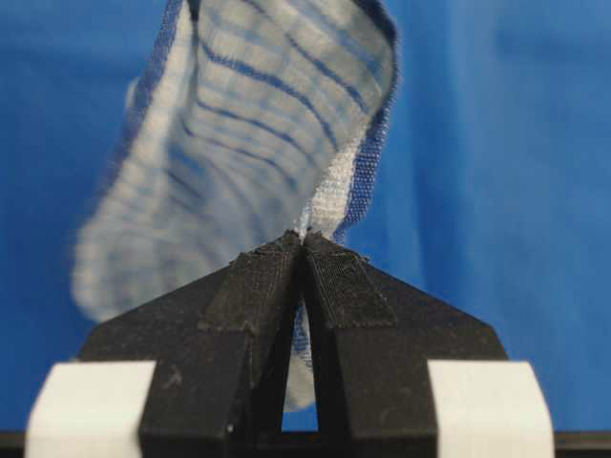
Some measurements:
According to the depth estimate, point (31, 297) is 32.5 centimetres from the camera.
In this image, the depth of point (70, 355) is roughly 31.6 centimetres.
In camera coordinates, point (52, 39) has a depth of 37.8 centimetres.
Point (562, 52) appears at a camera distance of 38.5 centimetres.
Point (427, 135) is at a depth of 36.3 centimetres.
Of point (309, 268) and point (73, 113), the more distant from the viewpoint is point (73, 113).
